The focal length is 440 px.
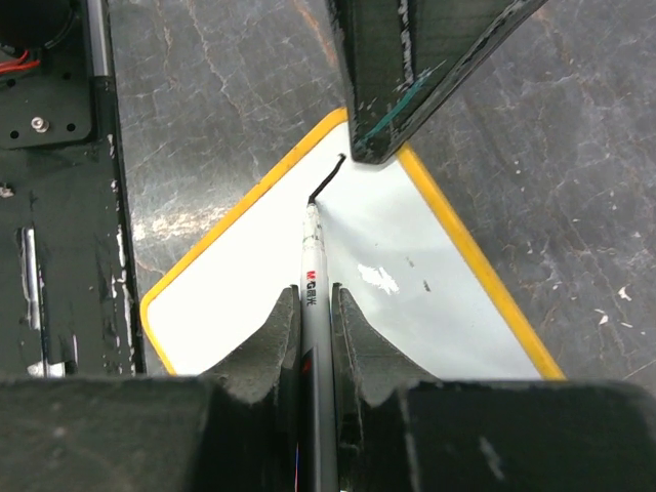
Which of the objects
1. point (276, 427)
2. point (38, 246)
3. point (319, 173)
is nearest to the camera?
point (276, 427)

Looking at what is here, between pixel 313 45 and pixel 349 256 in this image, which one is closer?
pixel 349 256

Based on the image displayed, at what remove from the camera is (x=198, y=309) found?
0.824 ft

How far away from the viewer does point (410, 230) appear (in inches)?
6.70

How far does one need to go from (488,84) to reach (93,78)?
300 mm

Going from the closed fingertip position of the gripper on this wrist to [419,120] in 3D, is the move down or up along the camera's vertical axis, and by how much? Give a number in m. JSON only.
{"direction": "up", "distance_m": 0.060}

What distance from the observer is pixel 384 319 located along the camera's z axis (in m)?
0.188

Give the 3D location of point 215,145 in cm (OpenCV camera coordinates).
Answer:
(-8.4, -7.5, 32.9)

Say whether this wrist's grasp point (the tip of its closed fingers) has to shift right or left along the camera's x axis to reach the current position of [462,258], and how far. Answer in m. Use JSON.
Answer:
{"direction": "right", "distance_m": 0.052}

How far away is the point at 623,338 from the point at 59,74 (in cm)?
45.5

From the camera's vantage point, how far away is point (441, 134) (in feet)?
1.104

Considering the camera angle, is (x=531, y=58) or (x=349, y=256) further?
(x=531, y=58)

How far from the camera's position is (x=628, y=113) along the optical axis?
34.5cm

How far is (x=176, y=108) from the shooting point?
13.07 inches

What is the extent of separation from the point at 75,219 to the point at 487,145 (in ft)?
1.015

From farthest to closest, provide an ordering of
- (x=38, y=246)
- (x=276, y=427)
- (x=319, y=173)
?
(x=38, y=246) → (x=319, y=173) → (x=276, y=427)

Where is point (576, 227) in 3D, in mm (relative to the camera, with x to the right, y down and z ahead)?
(186, -14, 332)

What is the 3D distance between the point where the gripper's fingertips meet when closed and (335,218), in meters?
0.048

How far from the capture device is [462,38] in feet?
0.426

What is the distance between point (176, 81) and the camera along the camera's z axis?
33.5 centimetres

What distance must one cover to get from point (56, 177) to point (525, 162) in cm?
34.8

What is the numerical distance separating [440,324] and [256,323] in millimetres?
98

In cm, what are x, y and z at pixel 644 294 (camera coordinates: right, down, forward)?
(23.4, 3.6, 32.7)

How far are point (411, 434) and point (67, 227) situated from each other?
34.3 cm

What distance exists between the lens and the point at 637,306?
12.82 inches

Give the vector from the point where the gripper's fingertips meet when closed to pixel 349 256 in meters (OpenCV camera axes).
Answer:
(0.012, -0.013, 0.041)

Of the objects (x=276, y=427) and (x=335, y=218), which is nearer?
(x=276, y=427)
